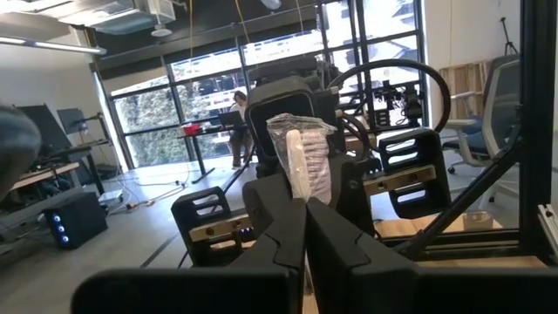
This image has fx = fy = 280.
Operator: Is the separation between the spot at [530, 165] and the camera under 0.28 m?
A. No
B. Yes
Robot: A
Operator: What distance separates the spot at [74, 44] from the camera?
A. 4.58 m
B. 2.64 m
C. 1.52 m
Robot: A
Operator: Looking at this photo, what's the depth of the spot at [59, 228]?
A. 2.95 m
B. 6.08 m
Robot: A
Operator: distance the spot at [51, 246] and the spot at [189, 82]
A. 1.89 m
B. 2.91 m
Robot: B
Operator: I'd like to know which is nearer the camera: the spot at [492, 166] or the spot at [27, 215].
A. the spot at [27, 215]
B. the spot at [492, 166]
Robot: B
